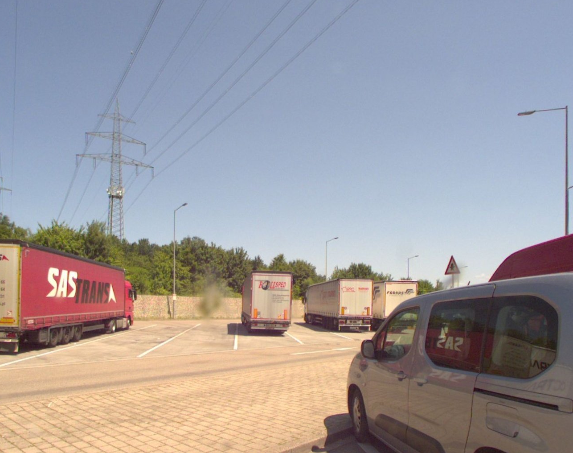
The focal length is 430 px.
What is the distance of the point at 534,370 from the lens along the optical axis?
95.2 inches

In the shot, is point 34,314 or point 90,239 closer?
point 34,314

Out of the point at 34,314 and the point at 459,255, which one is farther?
the point at 459,255

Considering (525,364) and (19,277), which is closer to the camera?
(525,364)

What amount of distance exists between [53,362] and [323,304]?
27.5m

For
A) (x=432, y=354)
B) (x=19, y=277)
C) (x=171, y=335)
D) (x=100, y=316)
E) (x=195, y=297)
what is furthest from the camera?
(x=195, y=297)

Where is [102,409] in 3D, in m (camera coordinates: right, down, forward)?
(-2.66, 2.55, 5.61)

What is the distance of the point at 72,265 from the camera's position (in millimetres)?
18525

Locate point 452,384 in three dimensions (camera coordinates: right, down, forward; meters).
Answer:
(1.15, 1.10, 3.05)

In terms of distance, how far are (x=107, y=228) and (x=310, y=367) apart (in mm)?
41618

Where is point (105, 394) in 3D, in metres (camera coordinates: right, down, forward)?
(-3.04, 2.73, 6.54)

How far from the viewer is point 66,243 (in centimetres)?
4102

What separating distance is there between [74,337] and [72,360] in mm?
6090

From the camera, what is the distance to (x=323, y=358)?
46.0 feet

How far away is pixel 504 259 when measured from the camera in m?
7.47

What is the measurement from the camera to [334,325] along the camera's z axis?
34.2 metres

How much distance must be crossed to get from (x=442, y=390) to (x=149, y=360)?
1191cm

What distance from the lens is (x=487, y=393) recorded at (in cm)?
273

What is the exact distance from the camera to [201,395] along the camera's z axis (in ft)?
22.6

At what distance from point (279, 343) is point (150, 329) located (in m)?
11.4

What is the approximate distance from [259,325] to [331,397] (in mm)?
19606

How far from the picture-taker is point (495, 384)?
2.68 m

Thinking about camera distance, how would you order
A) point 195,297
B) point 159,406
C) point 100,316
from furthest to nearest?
point 195,297
point 100,316
point 159,406
